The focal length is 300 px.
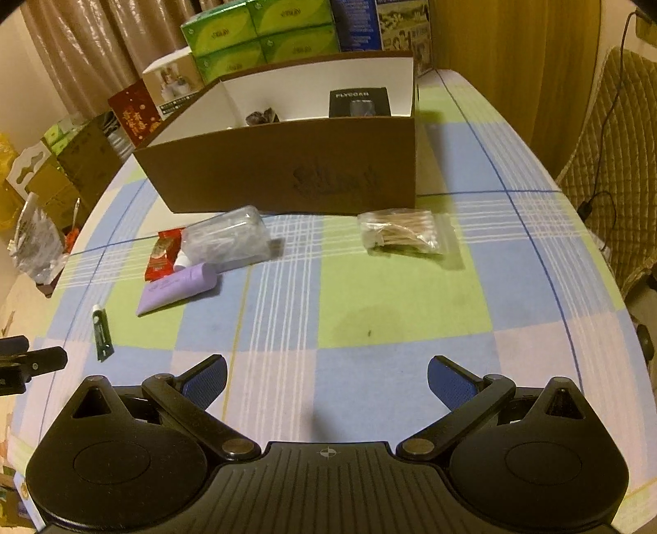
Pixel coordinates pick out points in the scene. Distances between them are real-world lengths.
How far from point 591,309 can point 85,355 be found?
55.6 centimetres

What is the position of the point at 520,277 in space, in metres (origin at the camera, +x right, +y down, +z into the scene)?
(0.179, -0.007, 0.244)

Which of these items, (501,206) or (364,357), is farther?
(501,206)

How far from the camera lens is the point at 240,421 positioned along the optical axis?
0.222m

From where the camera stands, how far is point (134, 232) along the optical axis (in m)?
0.402

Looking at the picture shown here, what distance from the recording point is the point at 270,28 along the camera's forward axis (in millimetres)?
380

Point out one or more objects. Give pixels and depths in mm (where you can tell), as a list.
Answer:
- dark green tube [101, 332]: 293 mm
- red candy packet [164, 254]: 323 mm
- purple tube [177, 287]: 288 mm
- quilted chair [616, 164]
- black packet [359, 102]: 340 mm
- brown cardboard box [287, 164]: 283 mm

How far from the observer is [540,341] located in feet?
0.681

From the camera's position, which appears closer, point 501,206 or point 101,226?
point 501,206

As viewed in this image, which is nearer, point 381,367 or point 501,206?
point 381,367

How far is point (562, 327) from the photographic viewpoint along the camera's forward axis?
0.682 ft

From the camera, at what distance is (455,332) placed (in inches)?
9.09

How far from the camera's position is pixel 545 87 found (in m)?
0.527

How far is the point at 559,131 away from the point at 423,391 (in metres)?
0.921

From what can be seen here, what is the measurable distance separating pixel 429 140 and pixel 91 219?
2.034 feet

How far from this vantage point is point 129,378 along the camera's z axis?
0.858 ft

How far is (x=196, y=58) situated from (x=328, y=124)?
0.417m

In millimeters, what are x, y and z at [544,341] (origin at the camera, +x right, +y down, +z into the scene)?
(181, 46, 207)
